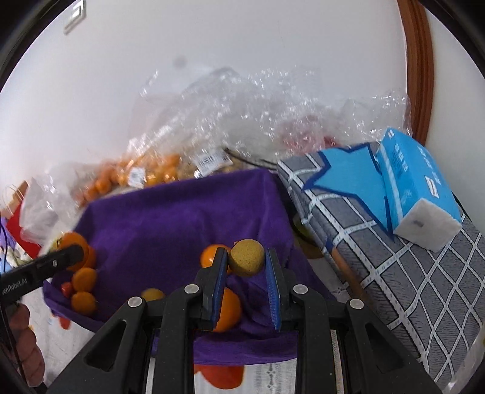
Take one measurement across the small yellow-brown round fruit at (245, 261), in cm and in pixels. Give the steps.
Actual span ≈ 2.4 cm
Edge pixels: (244, 276), (248, 239)
Span in pixels = √((248 - 244)² + (276 - 239)²) = 37 px
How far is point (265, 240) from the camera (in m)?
0.177
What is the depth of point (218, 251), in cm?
11.3
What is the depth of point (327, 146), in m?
0.258
